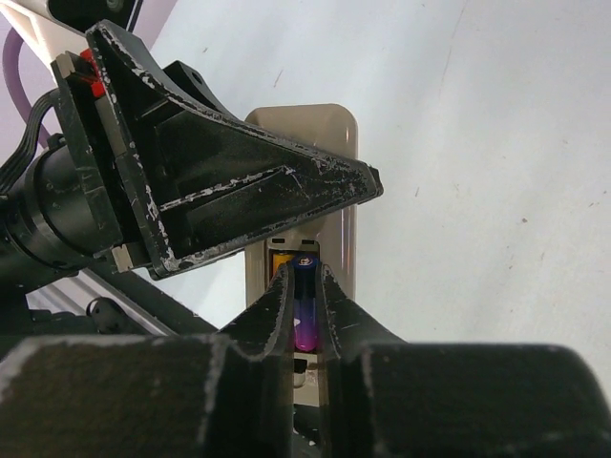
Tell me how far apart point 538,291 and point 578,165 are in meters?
0.125

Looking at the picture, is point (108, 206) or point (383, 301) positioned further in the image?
point (383, 301)

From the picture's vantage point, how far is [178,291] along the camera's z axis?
0.468 metres

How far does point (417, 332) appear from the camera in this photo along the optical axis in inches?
14.38

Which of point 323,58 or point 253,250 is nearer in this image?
point 253,250

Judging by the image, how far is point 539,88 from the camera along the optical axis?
0.374 meters

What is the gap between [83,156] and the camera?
14.4 cm

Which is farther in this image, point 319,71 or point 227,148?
point 319,71

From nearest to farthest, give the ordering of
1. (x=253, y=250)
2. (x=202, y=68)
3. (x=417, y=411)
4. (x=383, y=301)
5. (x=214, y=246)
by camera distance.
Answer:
(x=417, y=411), (x=214, y=246), (x=253, y=250), (x=383, y=301), (x=202, y=68)

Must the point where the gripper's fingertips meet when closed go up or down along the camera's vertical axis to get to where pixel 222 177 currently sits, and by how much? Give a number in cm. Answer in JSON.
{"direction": "up", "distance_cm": 3.8}

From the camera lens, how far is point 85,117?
5.72 inches

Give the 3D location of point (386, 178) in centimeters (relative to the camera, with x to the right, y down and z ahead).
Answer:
(8.3, -5.7, 40.8)

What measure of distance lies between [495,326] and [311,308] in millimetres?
274

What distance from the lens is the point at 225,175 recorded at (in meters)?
0.148

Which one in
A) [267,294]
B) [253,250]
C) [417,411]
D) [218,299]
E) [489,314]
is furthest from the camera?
[218,299]

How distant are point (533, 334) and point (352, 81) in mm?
332

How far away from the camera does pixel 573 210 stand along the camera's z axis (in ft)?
1.122

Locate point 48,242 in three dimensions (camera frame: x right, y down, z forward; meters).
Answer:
(-0.123, 0.005, 0.173)

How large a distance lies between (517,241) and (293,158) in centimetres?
29.6

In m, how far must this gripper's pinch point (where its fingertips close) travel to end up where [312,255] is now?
0.008

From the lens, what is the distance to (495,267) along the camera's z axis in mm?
354

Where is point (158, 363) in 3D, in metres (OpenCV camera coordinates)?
(-0.013, 0.012, 0.033)

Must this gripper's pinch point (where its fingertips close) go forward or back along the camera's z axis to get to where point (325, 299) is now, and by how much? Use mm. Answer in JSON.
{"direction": "back", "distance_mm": 43}

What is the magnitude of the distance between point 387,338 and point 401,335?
0.310m

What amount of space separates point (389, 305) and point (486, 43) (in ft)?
0.994

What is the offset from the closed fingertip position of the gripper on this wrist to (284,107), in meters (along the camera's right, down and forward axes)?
(-0.009, -0.068, 0.005)

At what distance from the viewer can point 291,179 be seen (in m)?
0.142
